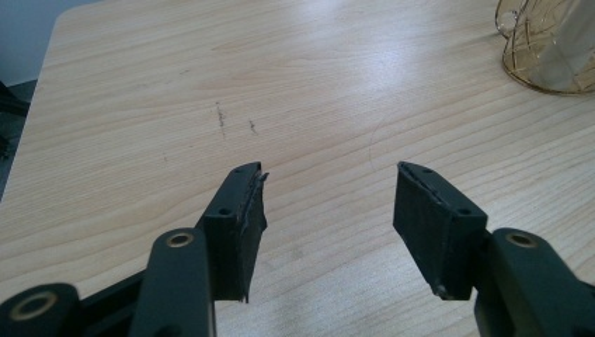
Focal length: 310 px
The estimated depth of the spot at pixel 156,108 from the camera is 0.243 meters.
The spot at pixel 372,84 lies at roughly 0.238 meters from the camera.
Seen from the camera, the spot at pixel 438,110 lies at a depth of 0.216 meters.
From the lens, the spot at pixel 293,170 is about 0.194 meters away.
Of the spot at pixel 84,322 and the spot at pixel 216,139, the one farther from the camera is the spot at pixel 216,139.
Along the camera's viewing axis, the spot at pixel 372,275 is 0.149 meters out.
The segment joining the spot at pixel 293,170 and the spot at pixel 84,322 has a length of 0.142 meters.
